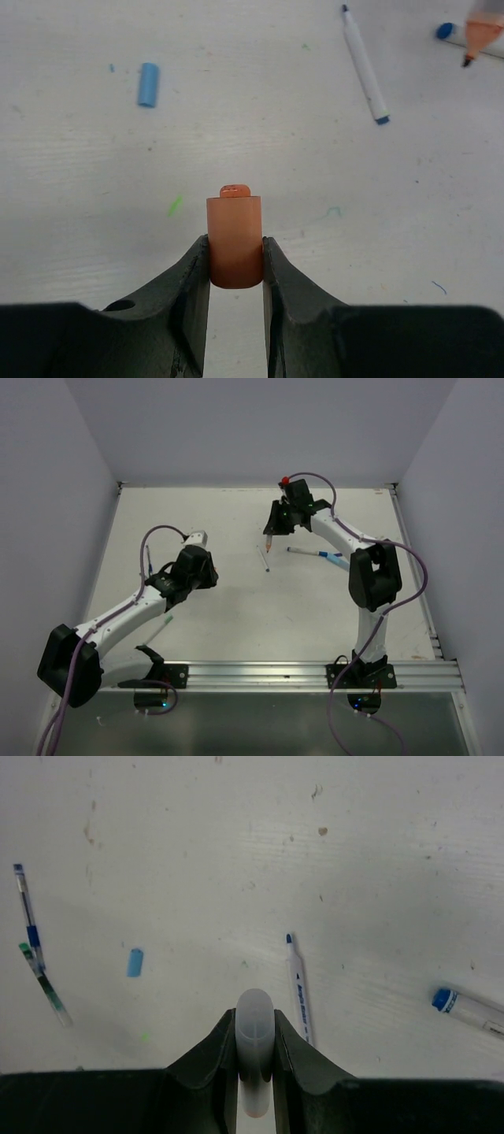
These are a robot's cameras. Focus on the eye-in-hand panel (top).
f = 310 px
Q: The white tabletop near 86,205 to the small orange plastic pen cap near 235,232, how far? Round it.
A: 14 centimeters
Q: Give me the longest visible dimension of the small orange plastic pen cap near 235,232. Round it.
A: 5 centimeters
Q: How wide do my fingers need to spread to hold the small orange plastic pen cap near 235,232? Round it.
A: 2 centimeters
Q: Of the two, the small orange plastic pen cap near 235,232 and the white tabletop near 86,205, which one is farther back?
A: the white tabletop
